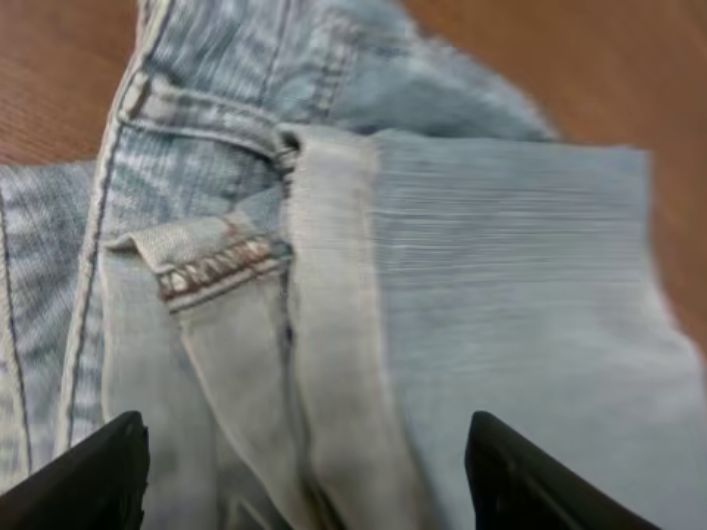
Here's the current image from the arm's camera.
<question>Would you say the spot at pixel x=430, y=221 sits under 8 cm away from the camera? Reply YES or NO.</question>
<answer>NO</answer>
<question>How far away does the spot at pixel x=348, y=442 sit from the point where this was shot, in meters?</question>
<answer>0.131 m or so.</answer>
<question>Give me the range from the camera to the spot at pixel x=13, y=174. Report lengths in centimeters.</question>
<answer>Around 13.0 cm.</answer>
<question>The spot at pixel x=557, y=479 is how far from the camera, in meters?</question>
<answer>Maybe 0.069 m.</answer>
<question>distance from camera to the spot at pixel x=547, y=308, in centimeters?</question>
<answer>I'd say 20.2 cm.</answer>
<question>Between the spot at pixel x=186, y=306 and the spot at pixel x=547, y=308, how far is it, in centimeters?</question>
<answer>Straight line: 15.1 cm.</answer>
